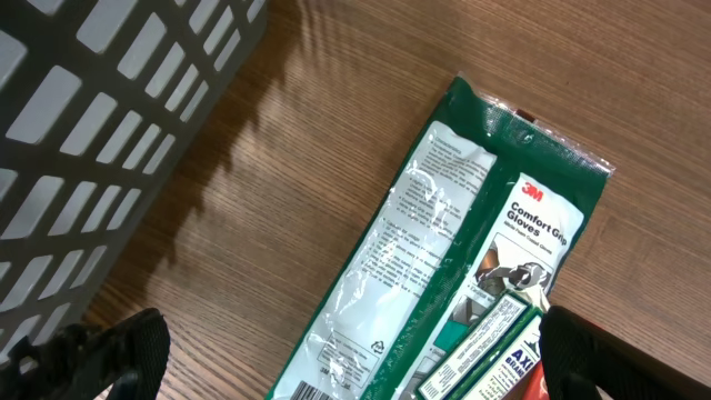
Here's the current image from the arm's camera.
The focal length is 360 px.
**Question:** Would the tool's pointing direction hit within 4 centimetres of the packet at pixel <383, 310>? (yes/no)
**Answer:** No

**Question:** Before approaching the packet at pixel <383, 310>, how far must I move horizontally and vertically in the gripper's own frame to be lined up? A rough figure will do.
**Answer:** Right: 0.02 metres, down: 0.09 metres.

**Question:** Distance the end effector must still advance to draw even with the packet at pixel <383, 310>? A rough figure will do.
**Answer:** Approx. 0.11 metres.

